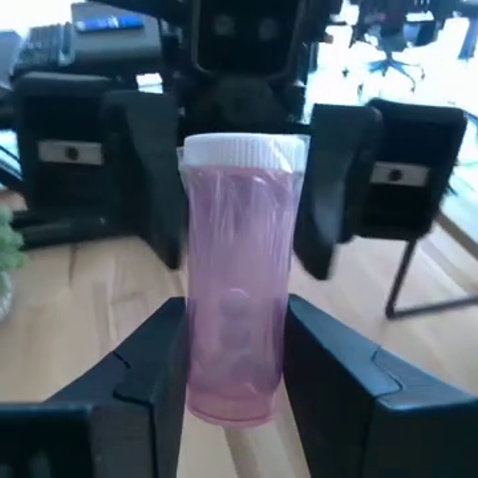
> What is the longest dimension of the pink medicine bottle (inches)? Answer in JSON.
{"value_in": 2.5}
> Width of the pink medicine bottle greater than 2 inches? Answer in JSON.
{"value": false}
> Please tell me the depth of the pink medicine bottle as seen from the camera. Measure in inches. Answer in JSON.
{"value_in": 3.7}
